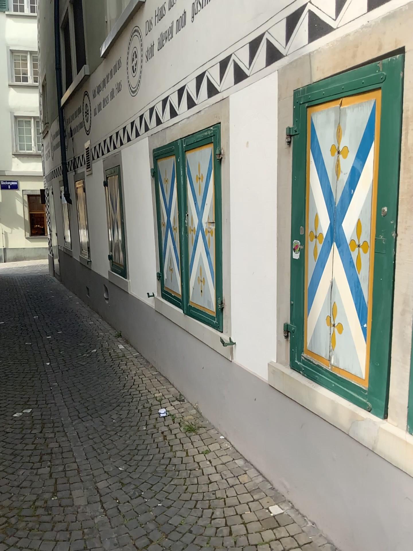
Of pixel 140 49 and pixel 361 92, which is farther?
pixel 140 49

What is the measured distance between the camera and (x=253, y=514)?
2543 mm

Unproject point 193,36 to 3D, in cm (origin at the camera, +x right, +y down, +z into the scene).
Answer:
(-9, -180, 355)

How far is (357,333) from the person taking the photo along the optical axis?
7.05 feet

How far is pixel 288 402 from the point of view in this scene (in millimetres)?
2686

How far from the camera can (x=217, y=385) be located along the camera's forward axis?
3.63 meters

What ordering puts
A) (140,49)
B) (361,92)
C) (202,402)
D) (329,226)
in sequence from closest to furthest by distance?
1. (361,92)
2. (329,226)
3. (202,402)
4. (140,49)

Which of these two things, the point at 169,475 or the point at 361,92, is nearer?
the point at 361,92

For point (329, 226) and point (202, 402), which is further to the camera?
point (202, 402)

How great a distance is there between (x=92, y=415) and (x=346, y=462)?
7.83 ft

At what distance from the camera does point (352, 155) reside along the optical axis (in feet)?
6.71

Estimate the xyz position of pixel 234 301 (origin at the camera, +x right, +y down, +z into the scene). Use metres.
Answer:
(0.21, 0.23, 3.28)

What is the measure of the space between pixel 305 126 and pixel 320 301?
0.90m

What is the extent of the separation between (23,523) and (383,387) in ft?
6.81

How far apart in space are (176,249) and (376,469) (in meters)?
2.63

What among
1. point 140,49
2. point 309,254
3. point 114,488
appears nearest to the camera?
point 309,254

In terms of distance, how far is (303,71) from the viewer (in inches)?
93.2

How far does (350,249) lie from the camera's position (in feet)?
6.95

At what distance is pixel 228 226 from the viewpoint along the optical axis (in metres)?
3.27

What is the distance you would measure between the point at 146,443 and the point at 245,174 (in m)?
2.09

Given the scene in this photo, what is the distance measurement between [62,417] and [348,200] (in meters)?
3.04

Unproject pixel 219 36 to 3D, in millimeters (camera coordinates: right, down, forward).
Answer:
(94, -1587, 3121)

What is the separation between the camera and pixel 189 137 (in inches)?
147
